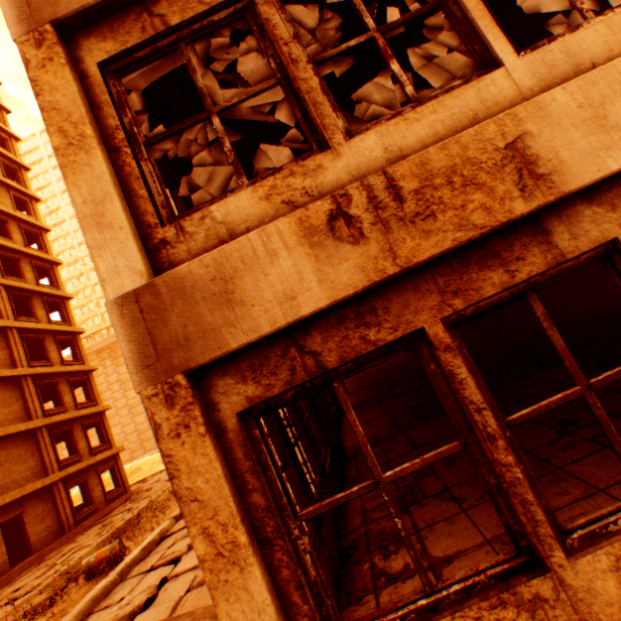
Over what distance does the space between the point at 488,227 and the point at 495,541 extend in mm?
2755

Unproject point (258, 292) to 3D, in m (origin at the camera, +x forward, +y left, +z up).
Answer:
(2.09, 0.34, 0.12)

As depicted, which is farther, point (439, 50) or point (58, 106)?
point (439, 50)

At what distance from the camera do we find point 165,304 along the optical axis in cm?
214

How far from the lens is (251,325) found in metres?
2.07

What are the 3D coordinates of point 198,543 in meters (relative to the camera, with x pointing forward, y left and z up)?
(1.93, 0.67, -1.40)

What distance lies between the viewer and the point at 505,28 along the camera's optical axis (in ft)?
16.6

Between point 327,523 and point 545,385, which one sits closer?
point 327,523

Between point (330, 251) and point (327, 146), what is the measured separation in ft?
2.81

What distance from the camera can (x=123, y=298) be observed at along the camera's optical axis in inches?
85.6

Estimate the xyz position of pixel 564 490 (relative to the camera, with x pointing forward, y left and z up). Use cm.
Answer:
(304, -244, -172)

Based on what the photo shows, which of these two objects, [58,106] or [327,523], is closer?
[58,106]

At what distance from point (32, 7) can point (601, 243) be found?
15.2 feet

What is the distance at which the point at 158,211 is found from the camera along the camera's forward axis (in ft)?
7.85

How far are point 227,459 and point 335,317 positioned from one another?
46.3 inches

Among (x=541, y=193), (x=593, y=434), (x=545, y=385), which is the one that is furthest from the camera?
(x=545, y=385)

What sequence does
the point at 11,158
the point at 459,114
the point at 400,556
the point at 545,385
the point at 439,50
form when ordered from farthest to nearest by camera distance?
1. the point at 11,158
2. the point at 545,385
3. the point at 439,50
4. the point at 400,556
5. the point at 459,114

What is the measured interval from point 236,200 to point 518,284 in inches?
79.8

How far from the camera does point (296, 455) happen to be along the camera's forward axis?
12.3 ft

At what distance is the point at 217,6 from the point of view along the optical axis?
256 centimetres

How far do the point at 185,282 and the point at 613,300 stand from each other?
11802 mm

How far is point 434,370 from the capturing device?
82.8 inches

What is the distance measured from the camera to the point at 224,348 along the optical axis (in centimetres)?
207
